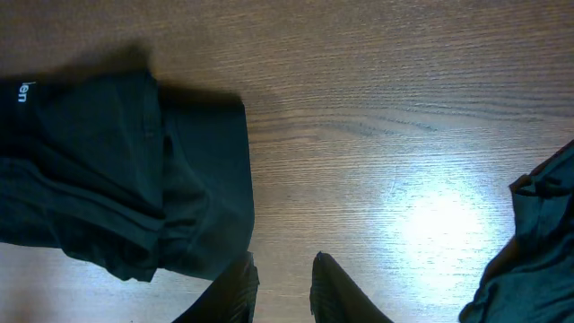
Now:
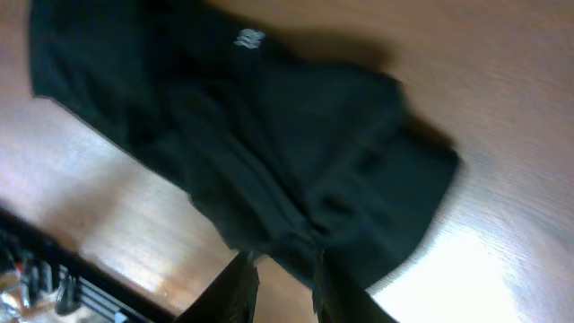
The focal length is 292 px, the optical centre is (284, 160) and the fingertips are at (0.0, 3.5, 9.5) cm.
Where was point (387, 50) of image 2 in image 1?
[141, 45]
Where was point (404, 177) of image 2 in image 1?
[201, 144]
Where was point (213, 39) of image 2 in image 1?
[0, 107]
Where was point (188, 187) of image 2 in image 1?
[59, 243]
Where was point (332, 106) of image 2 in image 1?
[109, 116]
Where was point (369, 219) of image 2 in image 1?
[212, 194]
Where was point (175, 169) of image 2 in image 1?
[46, 233]
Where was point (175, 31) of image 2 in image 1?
out of view
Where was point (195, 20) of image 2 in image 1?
out of view
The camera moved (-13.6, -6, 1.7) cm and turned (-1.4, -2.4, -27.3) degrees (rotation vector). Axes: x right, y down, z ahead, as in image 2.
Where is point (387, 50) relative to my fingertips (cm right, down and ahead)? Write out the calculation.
In image 1: (141, 45)
Lens distortion: small
With the camera's turn undone = (141, 45) rotated by (1.4, 2.4, 27.3) degrees = (223, -11)
Disparity in x = 223 - 387 = -164 px
Pixels from centre = 223 - 284 = -61 px
Depth = (focal length * move right - pixels from centre * move ahead) / disparity = (292 * (-13.6) - (-61) * 1.7) / (-164) = (-3971.2 - (-103.7)) / (-164) = -3867.5 / (-164) = 23.6 cm
Right of the camera = (x - centre x) * depth / focal length = (387 - 284) * 23.6 / 292 = 8.3 cm
Down from the camera = (y - centre y) * depth / focal length = (50 - 160) * 23.6 / 292 = -8.9 cm
From the fingertips = (right, down, depth) - fingertips = (8.3, -8.9, 23.6) - (0.0, 3.5, 9.5) = (8.3, -12.4, 14.1) cm
Would the fingertips close on that exact spot? no
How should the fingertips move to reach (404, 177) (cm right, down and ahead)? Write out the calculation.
In image 1: (201, 144)
Lens distortion: small
With the camera's turn undone = (201, 144) rotated by (1.4, 2.4, 27.3) degrees = (231, 104)
Disparity in x = 231 - 404 = -173 px
Pixels from centre = 231 - 284 = -53 px
Depth = (focal length * move right - pixels from centre * move ahead) / disparity = (292 * (-13.6) - (-53) * 1.7) / (-173) = (-3971.2 - (-90.1)) / (-173) = -3881.1 / (-173) = 22.4 cm
Right of the camera = (x - centre x) * depth / focal length = (404 - 284) * 22.4 / 292 = 9.2 cm
Down from the camera = (y - centre y) * depth / focal length = (177 - 160) * 22.4 / 292 = 1.3 cm
From the fingertips = (right, down, depth) - fingertips = (9.2, 1.3, 22.4) - (0.0, 3.5, 9.5) = (9.2, -2.2, 12.9) cm
Would the fingertips close on that exact spot? no
